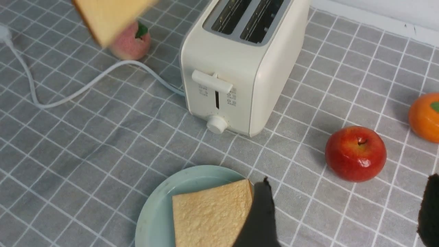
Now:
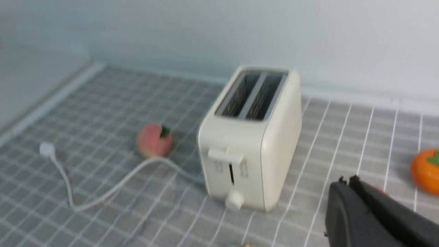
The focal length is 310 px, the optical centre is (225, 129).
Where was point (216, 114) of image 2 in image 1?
[204, 26]
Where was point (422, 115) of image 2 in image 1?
[434, 48]
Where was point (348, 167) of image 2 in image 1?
[343, 98]
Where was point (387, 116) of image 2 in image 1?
[397, 44]
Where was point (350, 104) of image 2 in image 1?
[359, 24]
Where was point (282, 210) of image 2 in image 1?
[267, 135]
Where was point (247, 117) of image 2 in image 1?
[242, 35]
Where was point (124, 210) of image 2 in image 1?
[95, 114]
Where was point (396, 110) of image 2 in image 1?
[408, 38]
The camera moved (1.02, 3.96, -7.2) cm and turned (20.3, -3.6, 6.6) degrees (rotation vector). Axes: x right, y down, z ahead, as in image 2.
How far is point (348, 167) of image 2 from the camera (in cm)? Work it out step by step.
Match in image 1: (343, 98)
Lens distortion: small
With the camera's turn undone = (343, 98) rotated by (-20.3, 3.6, -6.6) degrees = (371, 195)
Parallax in y = 195 - 167 = 28 px
Pixels from centre = 195 - 129 = 66 px
Depth = (focal length · move down - pixels from centre · move ahead) / parallax = (310 · 3.96 - 66 · (-7.2)) / 28 = (1227.6 - (-475.2)) / 28 = 1702.8 / 28 = 60.8 cm
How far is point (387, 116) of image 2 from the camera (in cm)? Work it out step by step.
Match in image 1: (397, 44)
Lens distortion: small
With the camera's turn undone = (397, 44) rotated by (-20.3, 3.6, -6.6) degrees = (411, 135)
Parallax in x = 411 - 387 = 24 px
Pixels from centre = 411 - 225 = 186 px
Depth = (focal length · move right - pixels from centre · move ahead) / parallax = (310 · 1.02 - 186 · (-7.2)) / 24 = (316.2 - (-1339.2)) / 24 = 1655.4 / 24 = 69.0 cm
